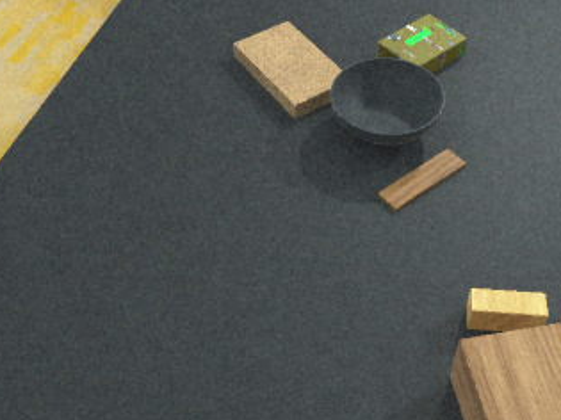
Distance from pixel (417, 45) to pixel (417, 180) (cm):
20.0
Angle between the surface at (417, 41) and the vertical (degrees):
90
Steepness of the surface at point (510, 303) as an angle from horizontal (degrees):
1
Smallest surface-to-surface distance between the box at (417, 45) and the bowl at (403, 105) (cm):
2.6
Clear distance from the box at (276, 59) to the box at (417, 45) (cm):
6.2
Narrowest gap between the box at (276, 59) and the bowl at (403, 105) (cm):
1.5
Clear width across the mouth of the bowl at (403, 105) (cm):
11.9
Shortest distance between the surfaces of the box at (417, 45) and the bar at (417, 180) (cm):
11.3
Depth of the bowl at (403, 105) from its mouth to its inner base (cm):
4.3
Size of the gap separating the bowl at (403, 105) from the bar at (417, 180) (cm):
2.7
